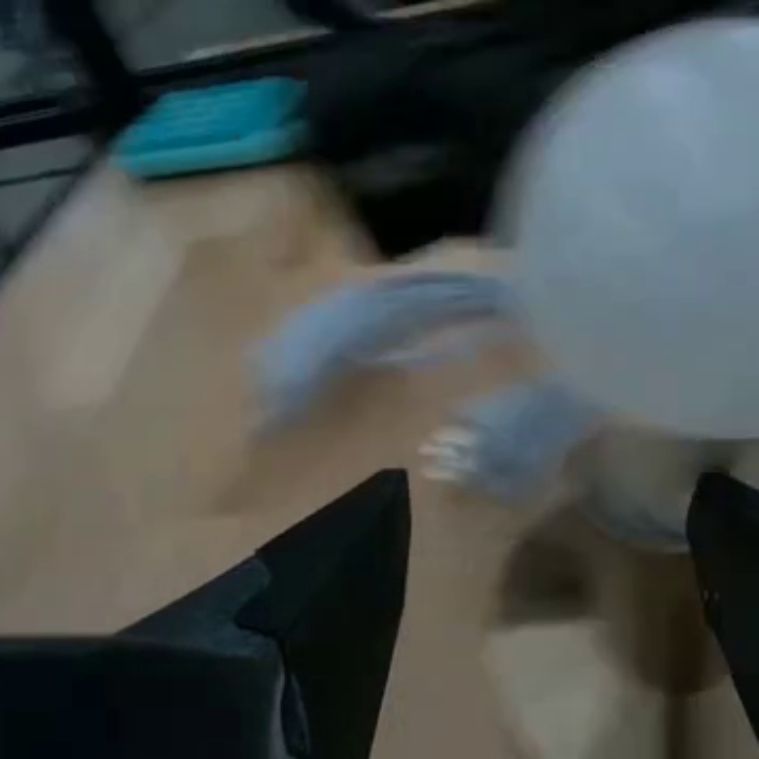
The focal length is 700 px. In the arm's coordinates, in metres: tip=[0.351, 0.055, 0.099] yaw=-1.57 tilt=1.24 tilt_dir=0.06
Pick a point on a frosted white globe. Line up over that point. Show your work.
Frosted white globe: at (722, 213)
Spot straight below the gripper: (548, 502)
Gap right in the image: about 0.026 m
Gap up in the image: about 0.004 m
Image right, in the arm's axes = (cos(yaw), sin(yaw)) = (cos(-1.57), sin(-1.57)) = (0.001, -1.000)
Image up, in the arm's axes = (-sin(yaw), cos(yaw)) = (1.000, 0.001)
Move = gap right * image right + gap up * image up = 0.026 * (0.001, -1.000) + 0.004 * (1.000, 0.001) = (0.004, -0.026) m
New position = tip + move = (0.351, 0.055) + (0.004, -0.026) = (0.355, 0.029) m
Distance to move = sqrt(0.004^2 + (-0.026)^2) = 0.026 m
Already lined up (within 0.02 m)? 0.026 >= 0.02, so no
